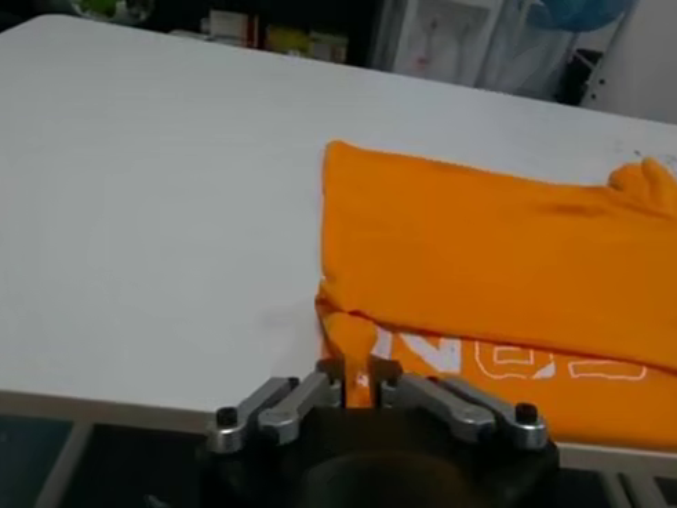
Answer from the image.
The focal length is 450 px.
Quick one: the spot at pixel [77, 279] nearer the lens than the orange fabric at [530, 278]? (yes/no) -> yes
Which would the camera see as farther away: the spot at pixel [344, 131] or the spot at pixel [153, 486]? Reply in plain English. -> The spot at pixel [153, 486] is the more distant one.
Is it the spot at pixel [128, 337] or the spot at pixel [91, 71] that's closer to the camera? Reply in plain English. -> It's the spot at pixel [128, 337].
